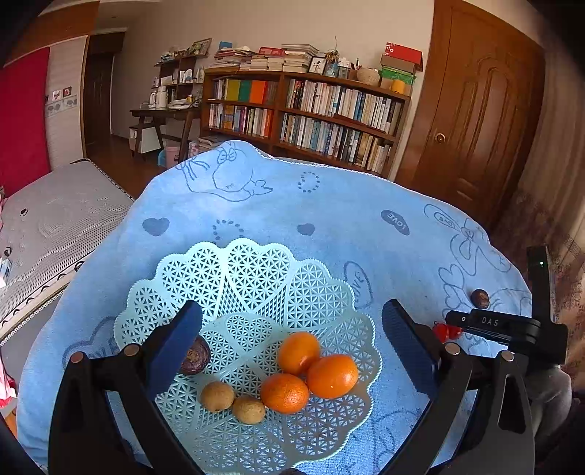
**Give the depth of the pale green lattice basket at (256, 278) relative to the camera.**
roughly 23.9 centimeters

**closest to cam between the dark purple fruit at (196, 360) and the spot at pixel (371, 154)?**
the dark purple fruit at (196, 360)

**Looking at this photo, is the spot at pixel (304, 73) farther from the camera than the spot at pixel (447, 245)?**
yes

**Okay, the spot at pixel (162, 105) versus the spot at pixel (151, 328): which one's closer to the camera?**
the spot at pixel (151, 328)

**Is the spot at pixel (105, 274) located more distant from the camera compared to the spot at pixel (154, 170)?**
no

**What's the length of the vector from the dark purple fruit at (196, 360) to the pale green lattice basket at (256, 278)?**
roughly 11.0 centimeters

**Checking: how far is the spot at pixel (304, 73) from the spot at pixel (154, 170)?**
roughly 199.4 centimeters

